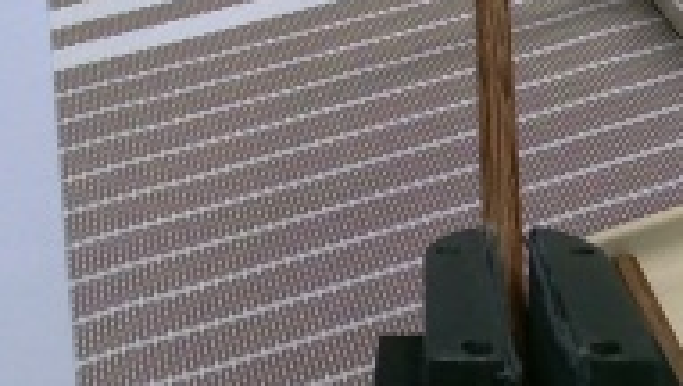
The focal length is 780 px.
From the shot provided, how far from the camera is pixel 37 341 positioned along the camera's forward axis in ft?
0.68

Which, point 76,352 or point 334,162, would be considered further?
point 334,162

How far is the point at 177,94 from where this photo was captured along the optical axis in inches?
10.22

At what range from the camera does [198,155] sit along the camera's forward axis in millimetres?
242

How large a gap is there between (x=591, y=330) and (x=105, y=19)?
0.25m

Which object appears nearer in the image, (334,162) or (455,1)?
(334,162)

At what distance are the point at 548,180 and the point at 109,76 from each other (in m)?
0.15

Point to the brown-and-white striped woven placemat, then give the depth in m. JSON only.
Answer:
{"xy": [262, 159], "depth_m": 0.237}

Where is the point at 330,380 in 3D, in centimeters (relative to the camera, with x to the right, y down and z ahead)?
(-0.2, 4.6, 18.8)

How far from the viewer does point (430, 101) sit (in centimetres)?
24.2

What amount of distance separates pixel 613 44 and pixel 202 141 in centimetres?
13.3

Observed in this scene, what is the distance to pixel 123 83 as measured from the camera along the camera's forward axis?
0.27 meters

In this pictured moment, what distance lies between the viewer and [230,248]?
0.714 ft

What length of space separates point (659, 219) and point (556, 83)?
68 millimetres

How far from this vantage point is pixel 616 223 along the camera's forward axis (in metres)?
0.20

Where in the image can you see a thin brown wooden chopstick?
(495,91)

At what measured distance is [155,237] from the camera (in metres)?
0.22

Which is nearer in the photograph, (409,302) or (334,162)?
(409,302)

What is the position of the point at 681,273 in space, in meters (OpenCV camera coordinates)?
(0.086, 0.020, 0.188)
